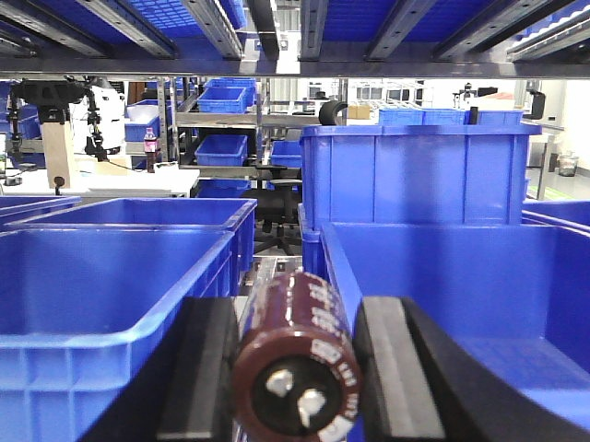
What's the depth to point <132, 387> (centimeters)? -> around 8.2 centimeters
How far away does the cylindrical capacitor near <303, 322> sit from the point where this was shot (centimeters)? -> around 10.6 centimeters
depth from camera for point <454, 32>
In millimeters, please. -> around 855 millimeters
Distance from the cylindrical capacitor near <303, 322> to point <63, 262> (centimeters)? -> around 67.3 centimeters
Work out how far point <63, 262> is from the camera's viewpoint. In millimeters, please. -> around 682 millimeters
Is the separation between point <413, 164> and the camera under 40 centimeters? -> no
